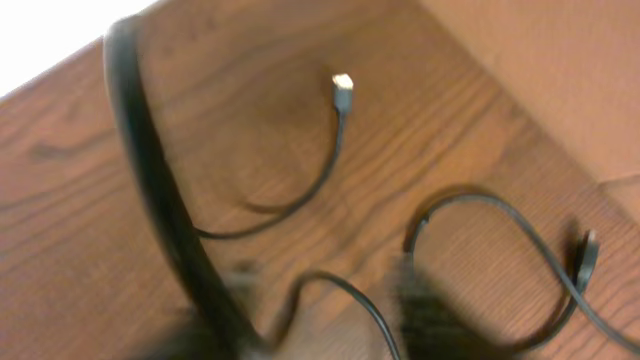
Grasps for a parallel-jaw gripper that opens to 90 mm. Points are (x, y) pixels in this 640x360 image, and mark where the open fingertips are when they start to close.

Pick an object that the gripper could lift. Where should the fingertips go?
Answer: [[323, 92], [361, 91]]

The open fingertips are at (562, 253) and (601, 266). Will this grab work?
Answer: Yes

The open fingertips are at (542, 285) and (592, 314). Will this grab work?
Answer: No

